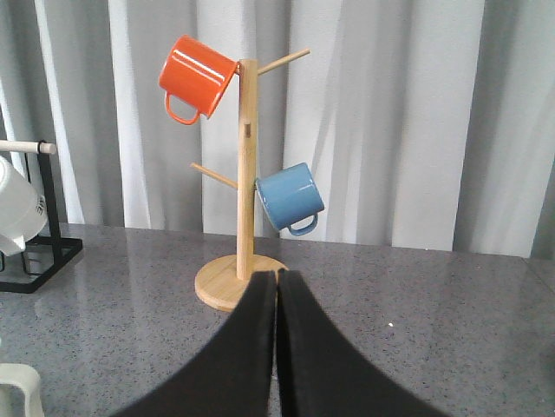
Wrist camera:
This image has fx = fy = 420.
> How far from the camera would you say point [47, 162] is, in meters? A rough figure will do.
0.55 meters
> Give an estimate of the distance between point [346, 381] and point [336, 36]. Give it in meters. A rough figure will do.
0.58 meters
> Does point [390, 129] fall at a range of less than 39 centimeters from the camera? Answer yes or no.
no
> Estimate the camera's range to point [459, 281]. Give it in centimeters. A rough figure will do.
59 centimeters
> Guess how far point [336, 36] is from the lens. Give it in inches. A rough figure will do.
23 inches
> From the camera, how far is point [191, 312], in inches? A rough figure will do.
20 inches
